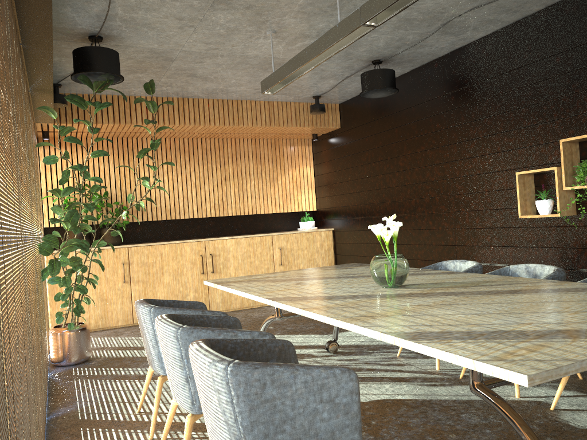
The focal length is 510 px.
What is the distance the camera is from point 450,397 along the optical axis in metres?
4.00

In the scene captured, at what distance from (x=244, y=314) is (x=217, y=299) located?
22.8 inches

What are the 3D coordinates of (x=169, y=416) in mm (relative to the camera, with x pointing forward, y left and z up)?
(3278, 796, -1270)

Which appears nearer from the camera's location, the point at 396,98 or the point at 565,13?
the point at 565,13

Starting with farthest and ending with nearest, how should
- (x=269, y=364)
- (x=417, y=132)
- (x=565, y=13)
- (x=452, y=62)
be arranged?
(x=417, y=132) → (x=452, y=62) → (x=565, y=13) → (x=269, y=364)

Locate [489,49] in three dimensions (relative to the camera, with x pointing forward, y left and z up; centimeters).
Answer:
(594, -230, 199)

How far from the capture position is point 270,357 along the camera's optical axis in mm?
2697

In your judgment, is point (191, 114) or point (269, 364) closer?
point (269, 364)

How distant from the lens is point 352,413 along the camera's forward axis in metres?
2.20

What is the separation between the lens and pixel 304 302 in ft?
11.0

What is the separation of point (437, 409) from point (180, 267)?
543cm

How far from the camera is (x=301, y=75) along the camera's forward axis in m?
4.96

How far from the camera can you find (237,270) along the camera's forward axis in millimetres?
8723

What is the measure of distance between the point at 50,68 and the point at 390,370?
4.29m

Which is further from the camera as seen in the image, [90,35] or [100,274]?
[100,274]

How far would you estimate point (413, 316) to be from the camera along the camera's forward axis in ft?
8.78

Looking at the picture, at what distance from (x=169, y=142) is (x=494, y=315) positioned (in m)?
7.53

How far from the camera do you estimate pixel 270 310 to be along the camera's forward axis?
27.9ft

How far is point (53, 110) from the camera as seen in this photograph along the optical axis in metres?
5.69

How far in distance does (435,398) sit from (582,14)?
3.88 meters

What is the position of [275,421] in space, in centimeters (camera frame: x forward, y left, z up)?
(207, 7, -82)

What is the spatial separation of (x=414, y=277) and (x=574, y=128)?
240cm

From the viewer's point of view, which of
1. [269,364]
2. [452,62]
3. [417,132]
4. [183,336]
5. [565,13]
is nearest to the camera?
[269,364]
